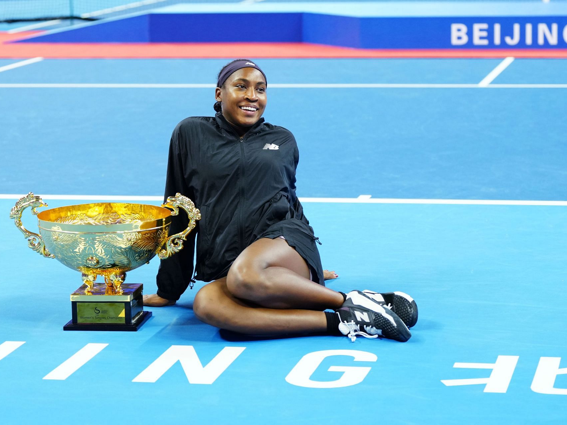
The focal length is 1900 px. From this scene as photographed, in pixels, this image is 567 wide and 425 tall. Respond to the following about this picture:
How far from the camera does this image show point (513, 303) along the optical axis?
8709 mm

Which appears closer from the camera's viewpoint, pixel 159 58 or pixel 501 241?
pixel 501 241

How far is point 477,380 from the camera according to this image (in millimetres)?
6979

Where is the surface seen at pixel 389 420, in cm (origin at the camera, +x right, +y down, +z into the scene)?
(35, 69, 632)

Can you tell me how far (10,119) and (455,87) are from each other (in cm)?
538

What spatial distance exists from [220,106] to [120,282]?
3.57ft

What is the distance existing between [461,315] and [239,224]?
107cm

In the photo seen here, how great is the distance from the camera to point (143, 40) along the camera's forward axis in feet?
108

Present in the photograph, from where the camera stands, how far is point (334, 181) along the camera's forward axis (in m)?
14.2

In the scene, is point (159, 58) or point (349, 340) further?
point (159, 58)

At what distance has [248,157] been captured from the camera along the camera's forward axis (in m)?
8.39

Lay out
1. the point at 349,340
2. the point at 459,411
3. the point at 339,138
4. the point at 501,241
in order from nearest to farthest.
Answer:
the point at 459,411 < the point at 349,340 < the point at 501,241 < the point at 339,138

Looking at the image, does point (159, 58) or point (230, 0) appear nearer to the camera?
point (159, 58)

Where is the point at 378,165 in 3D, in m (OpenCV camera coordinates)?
(0.75, -0.37, 15.09)

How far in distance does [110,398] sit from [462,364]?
4.63 feet

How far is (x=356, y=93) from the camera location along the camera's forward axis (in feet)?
69.5

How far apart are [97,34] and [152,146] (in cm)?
1664

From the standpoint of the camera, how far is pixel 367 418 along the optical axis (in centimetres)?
635

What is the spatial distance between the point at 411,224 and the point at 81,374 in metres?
4.68

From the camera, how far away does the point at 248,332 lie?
7825mm

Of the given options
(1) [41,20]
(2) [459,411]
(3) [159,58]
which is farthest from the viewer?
(1) [41,20]

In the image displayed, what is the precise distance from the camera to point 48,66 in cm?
2646

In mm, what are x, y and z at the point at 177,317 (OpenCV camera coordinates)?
(-478, 476, 8587)
